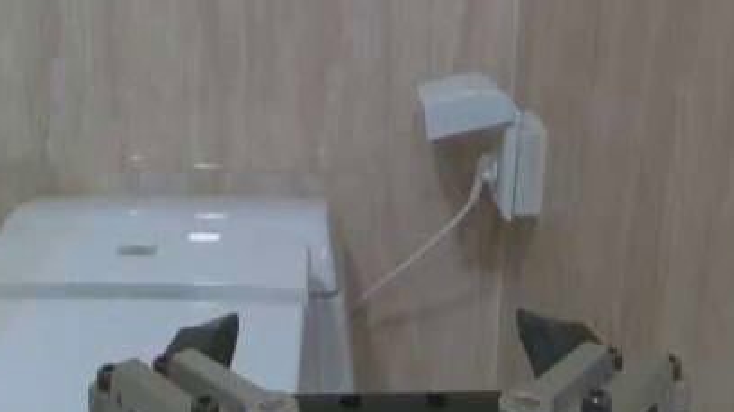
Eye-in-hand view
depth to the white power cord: 0.78 m.
